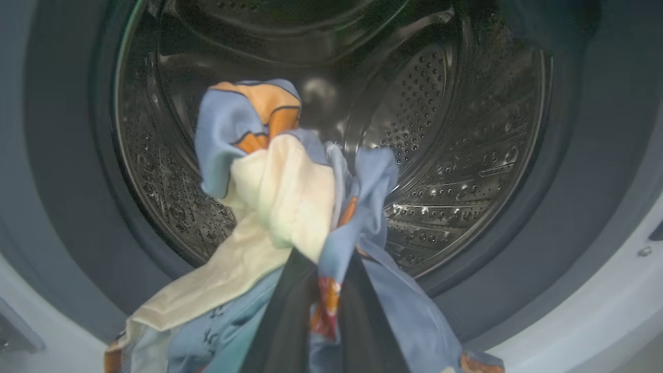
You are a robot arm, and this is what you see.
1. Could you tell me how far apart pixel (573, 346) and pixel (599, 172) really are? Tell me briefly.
It comes to 157 millimeters.
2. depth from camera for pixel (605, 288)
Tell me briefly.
Pixel (605, 288) sits about 168 millimeters away.
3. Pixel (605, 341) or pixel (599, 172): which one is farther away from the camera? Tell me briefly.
Pixel (605, 341) is the farther one.
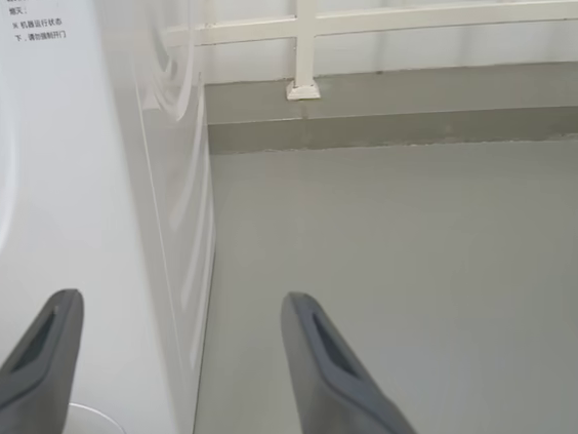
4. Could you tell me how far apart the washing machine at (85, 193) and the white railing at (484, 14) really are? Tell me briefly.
It comes to 985 millimeters.
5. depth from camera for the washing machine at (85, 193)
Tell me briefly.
The washing machine at (85, 193) sits about 299 millimeters away.
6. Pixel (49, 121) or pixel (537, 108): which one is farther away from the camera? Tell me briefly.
Pixel (537, 108) is the farther one.
